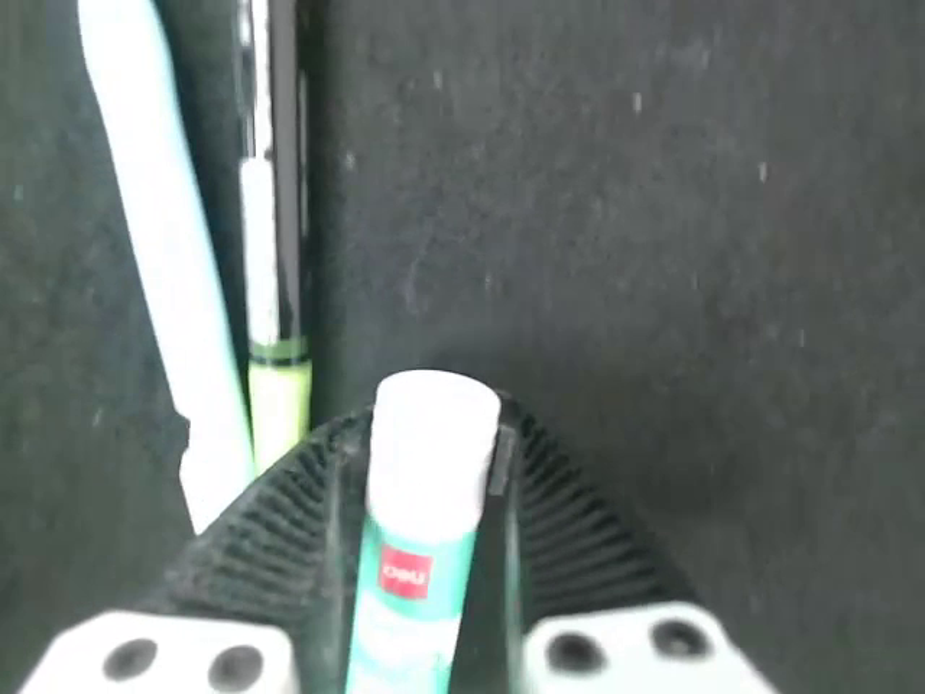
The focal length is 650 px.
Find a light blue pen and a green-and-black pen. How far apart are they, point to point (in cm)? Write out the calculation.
Light blue pen: at (159, 246), depth ≈ 11.2 cm
Green-and-black pen: at (275, 217), depth ≈ 11.1 cm
Gap in the image plane ≈ 2.0 cm
Depth gap = 11.2 - 11.1 = 0.1 cm
Distance = √(gap in the image plane² + depth gap²) = √(2.0² + 0.1²) = 2.0 cm
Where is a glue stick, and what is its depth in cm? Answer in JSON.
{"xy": [427, 485], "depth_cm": 11.2}
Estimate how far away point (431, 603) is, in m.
0.121
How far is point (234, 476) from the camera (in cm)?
12.6
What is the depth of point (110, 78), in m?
0.103
